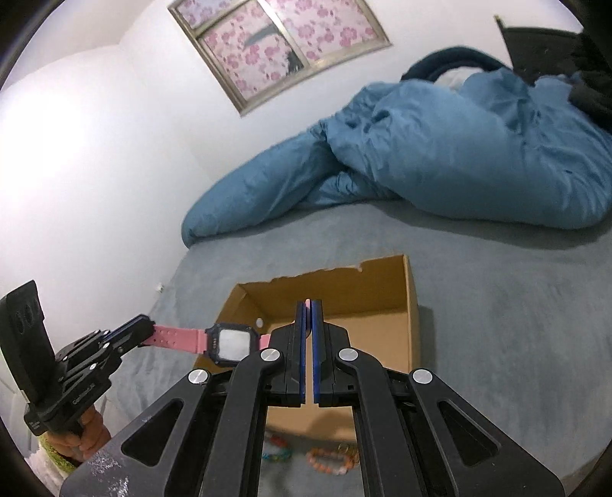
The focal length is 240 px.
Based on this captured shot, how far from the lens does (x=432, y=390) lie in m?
0.06

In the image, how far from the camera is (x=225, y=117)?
1665mm

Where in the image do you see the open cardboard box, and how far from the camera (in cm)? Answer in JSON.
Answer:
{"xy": [383, 306], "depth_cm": 33.6}

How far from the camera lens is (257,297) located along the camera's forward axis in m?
0.41

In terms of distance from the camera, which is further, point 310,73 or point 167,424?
point 310,73

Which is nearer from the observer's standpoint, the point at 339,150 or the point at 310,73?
the point at 339,150

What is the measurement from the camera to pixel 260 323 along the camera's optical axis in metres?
0.43

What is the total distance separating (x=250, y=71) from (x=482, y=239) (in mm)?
2039

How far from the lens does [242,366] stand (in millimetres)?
68

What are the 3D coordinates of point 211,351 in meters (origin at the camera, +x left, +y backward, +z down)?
(0.086, -0.173, 0.085)

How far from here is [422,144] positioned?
32.5cm

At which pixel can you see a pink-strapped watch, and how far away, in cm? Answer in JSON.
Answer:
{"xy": [231, 342], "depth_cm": 16.5}

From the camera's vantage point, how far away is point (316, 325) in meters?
0.10

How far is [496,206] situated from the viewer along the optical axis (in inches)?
11.57

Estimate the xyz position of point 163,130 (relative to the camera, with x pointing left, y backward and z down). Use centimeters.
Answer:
(131.4, -156.9, -106.9)

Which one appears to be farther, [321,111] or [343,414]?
[321,111]

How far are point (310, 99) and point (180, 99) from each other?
1200 millimetres

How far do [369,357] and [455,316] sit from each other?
10.62 inches

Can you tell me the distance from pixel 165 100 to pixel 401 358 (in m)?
2.50
